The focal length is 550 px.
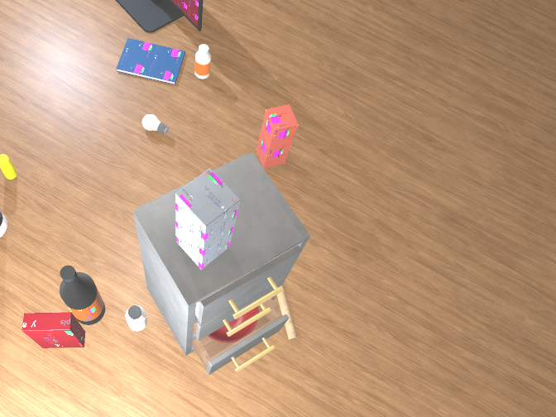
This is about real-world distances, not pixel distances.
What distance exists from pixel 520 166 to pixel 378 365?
0.794 m

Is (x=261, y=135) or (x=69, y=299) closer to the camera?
(x=69, y=299)

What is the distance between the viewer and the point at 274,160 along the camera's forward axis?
1.574m

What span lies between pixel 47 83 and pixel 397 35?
3.783 feet

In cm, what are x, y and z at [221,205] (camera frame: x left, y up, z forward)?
(8.1, 0.4, 78.3)

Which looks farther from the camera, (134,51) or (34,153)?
(134,51)

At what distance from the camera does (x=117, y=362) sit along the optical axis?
4.284 feet

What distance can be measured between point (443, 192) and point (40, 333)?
1.164 m

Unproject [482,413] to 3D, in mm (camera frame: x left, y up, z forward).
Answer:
(-509, -511, 1404)

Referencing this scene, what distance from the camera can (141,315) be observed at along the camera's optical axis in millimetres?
1281

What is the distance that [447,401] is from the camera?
140.1 centimetres

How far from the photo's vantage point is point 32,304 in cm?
132.9

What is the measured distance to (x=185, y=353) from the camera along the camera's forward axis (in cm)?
131.3

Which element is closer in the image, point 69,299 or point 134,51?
point 69,299

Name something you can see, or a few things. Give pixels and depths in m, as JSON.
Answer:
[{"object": "bulb", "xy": [154, 124], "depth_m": 1.555}, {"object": "box", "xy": [205, 218], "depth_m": 0.771}]

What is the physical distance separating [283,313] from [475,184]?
731 millimetres

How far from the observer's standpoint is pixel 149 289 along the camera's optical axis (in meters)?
1.364

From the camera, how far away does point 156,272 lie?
1.071 m
